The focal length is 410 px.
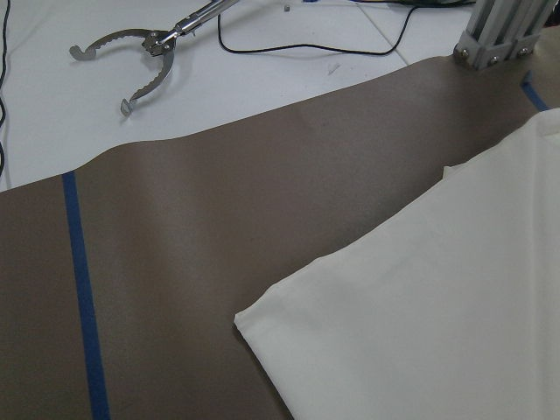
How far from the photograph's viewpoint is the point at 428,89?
1.220ft

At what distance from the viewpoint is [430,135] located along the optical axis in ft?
1.13

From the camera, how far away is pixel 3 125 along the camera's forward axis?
20.15 inches

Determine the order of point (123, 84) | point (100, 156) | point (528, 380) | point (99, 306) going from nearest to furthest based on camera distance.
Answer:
point (528, 380) < point (99, 306) < point (100, 156) < point (123, 84)

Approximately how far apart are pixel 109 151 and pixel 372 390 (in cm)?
27.3

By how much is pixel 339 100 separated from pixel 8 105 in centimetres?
44.3

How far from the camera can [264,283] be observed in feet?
0.92

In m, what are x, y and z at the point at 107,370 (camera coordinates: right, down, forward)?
(-0.108, 0.099, 0.254)

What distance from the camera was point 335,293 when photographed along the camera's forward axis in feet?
0.90

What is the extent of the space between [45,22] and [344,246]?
0.61 metres

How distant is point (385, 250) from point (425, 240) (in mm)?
31

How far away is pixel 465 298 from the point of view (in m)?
0.27

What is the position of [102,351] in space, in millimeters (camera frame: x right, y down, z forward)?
(-114, 89, 260)

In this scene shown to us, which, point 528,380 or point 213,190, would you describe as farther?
point 213,190

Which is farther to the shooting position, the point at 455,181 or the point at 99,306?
the point at 455,181

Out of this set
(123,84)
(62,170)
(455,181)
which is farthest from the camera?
(123,84)

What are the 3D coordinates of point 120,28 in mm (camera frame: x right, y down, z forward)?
(-240, -276, 608)

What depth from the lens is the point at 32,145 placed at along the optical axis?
0.49 meters

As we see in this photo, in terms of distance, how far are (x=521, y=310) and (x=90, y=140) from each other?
47.4cm

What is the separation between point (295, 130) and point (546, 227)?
0.677 feet

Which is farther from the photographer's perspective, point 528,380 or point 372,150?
point 372,150

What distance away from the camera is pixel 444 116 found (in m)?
0.35

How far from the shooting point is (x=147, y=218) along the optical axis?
31.1 centimetres
